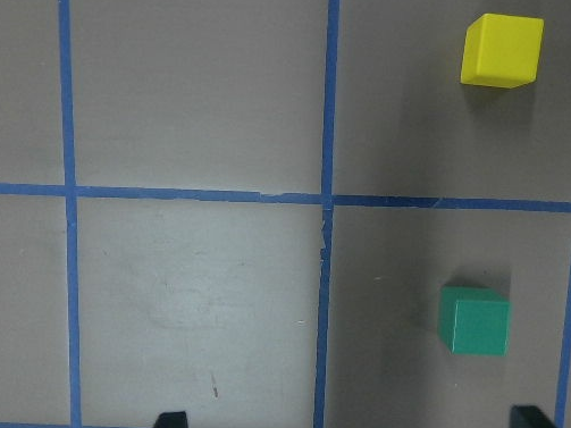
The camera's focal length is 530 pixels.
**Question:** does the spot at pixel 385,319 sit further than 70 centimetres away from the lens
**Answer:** no

